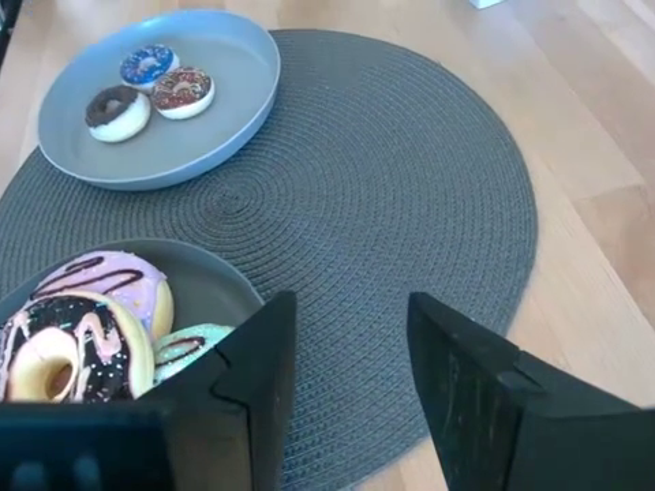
The light grey plate @ [228, 62] lies at roughly 363 mm from the camera.
The darker plate @ [209, 278] lies at roughly 257 mm from the camera.
The surface at [487, 111] lies at roughly 308 mm from the camera.
The surface at [622, 207] lies at roughly 258 mm from the camera.
The surface at [217, 52] lies at roughly 372 mm from the camera.
